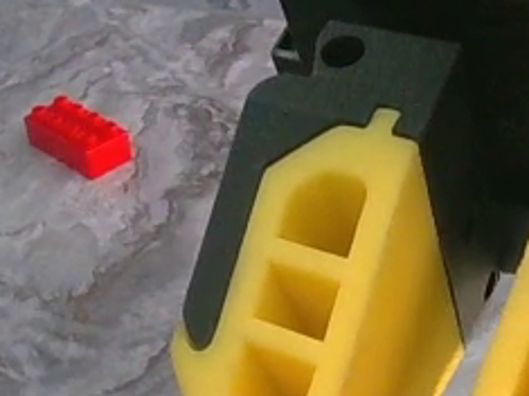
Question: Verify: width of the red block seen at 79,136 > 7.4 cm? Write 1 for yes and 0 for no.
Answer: 0

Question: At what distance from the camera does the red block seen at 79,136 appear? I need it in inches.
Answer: Roughly 20.3 in.

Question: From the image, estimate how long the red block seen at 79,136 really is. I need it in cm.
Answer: Roughly 6.9 cm.

